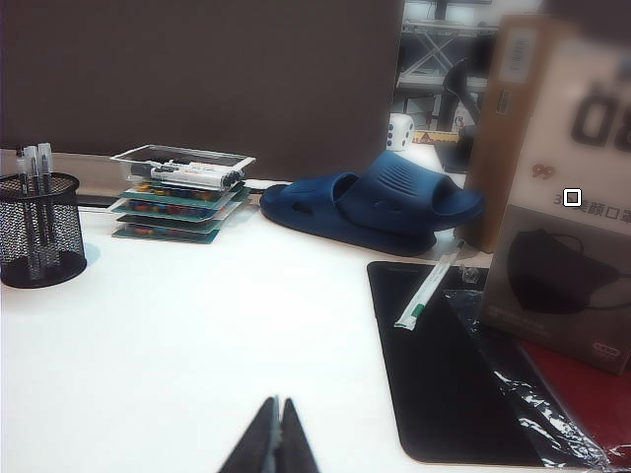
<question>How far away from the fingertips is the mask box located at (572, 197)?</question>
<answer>Approx. 340 millimeters</answer>
